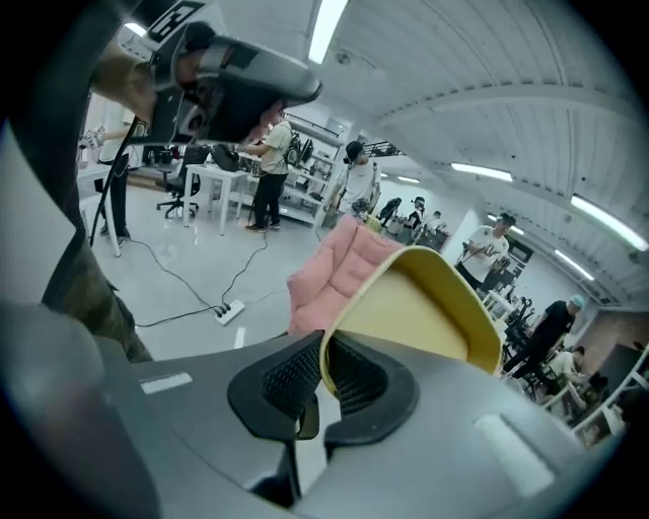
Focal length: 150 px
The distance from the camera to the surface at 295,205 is 373 centimeters.
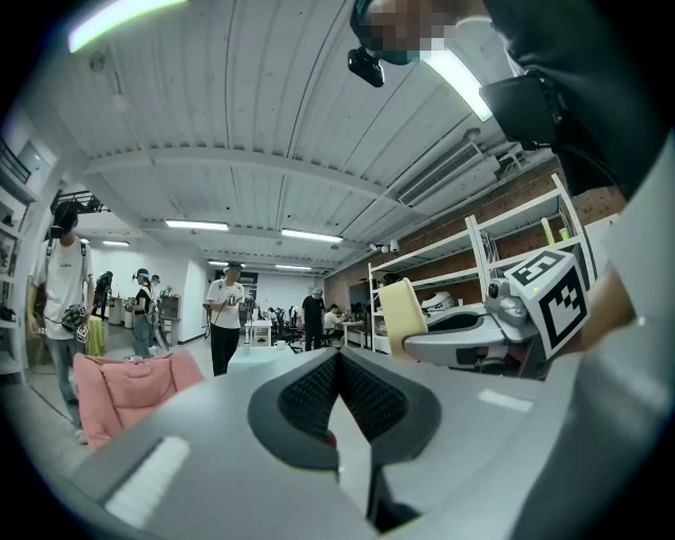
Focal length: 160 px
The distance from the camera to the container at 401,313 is 19 centimeters.
